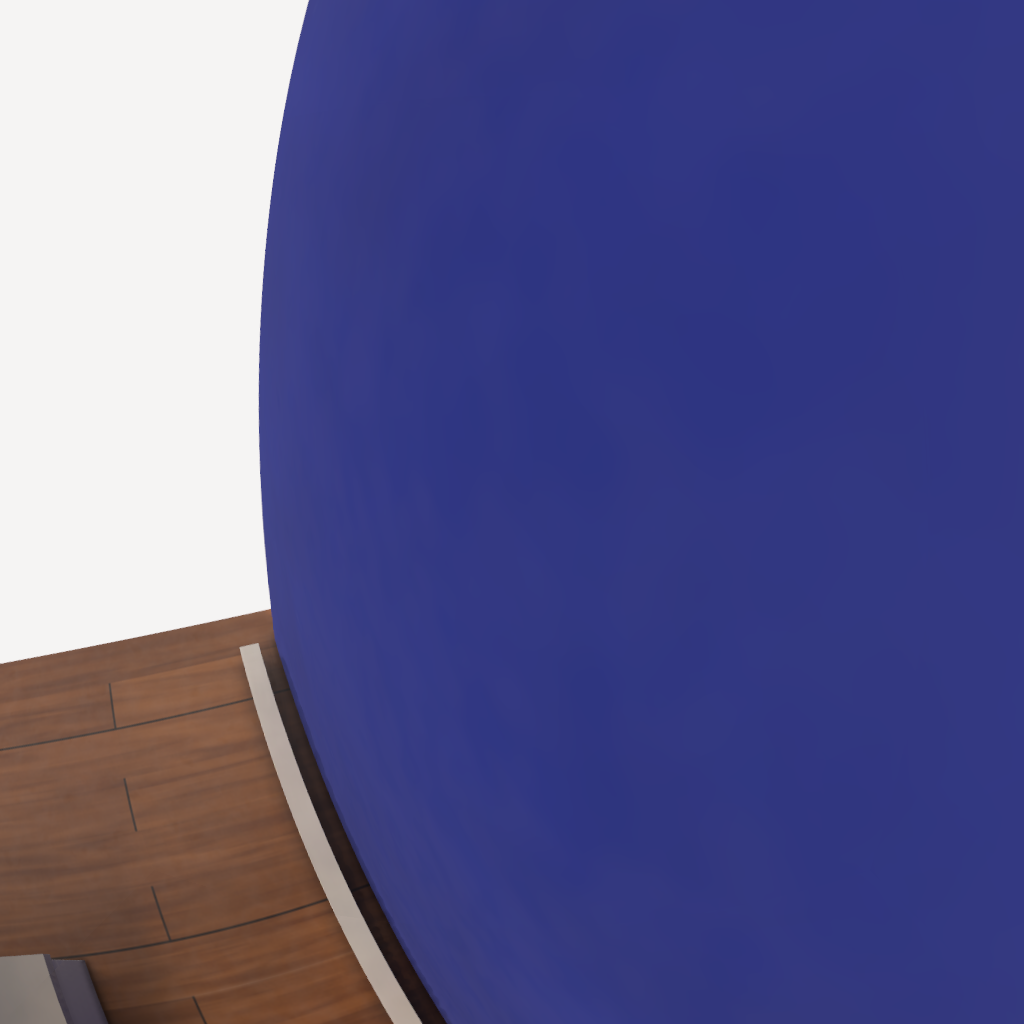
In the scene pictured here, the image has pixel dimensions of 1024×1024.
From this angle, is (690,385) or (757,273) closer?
(757,273)

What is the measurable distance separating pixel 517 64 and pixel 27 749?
152.9 cm

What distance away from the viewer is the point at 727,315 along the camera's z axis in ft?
0.343

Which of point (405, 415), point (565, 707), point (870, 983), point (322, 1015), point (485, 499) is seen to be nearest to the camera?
point (870, 983)

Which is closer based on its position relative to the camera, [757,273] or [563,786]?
[757,273]

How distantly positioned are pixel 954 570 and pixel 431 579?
23.1cm

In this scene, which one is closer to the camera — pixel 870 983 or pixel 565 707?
pixel 870 983

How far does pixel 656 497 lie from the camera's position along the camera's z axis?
0.436 ft

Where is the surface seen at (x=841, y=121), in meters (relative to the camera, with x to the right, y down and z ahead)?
(0.064, -0.076, 0.069)

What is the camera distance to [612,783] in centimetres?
16.6

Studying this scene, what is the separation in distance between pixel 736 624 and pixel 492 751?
16.9cm

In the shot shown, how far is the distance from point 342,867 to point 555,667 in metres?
1.107

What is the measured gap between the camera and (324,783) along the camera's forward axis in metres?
1.062

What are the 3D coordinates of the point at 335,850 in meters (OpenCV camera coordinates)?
(-0.388, 0.744, 0.957)

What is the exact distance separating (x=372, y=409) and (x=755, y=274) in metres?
0.247

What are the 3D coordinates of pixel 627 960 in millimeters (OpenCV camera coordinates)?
(51, 200, 173)

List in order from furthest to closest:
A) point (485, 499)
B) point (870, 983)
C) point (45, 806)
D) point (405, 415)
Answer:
point (45, 806)
point (405, 415)
point (485, 499)
point (870, 983)

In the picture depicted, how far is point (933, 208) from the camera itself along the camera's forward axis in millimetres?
61

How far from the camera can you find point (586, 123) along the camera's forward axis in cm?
12.4

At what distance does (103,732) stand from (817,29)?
1493mm

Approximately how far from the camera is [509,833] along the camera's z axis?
247 mm

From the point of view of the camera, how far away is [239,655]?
1.213 m

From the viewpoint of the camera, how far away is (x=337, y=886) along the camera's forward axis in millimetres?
835
